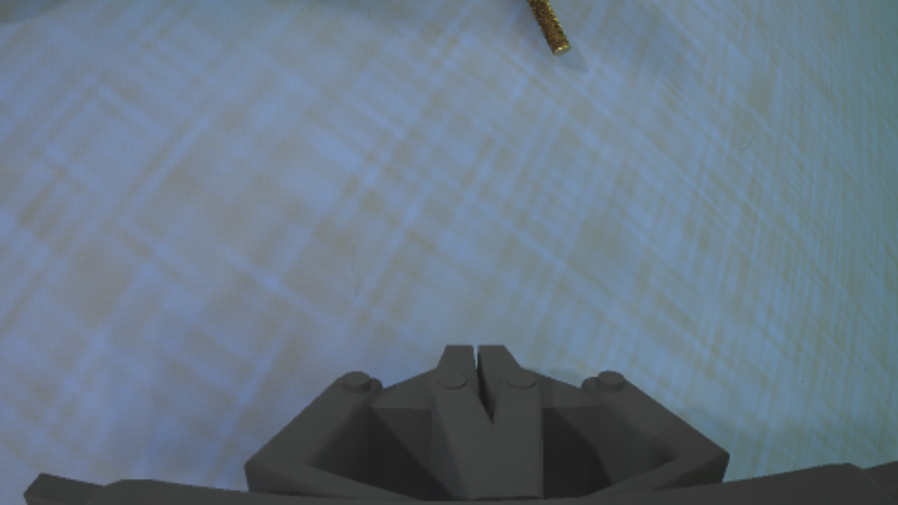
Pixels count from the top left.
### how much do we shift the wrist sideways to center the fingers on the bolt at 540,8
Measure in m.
0.024 metres to the right

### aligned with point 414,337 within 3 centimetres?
yes

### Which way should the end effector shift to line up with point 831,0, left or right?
right

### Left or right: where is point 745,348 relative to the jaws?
right

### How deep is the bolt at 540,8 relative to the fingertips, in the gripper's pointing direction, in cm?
roughly 7.0 centimetres

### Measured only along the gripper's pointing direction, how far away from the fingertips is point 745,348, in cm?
roughly 5.1 centimetres

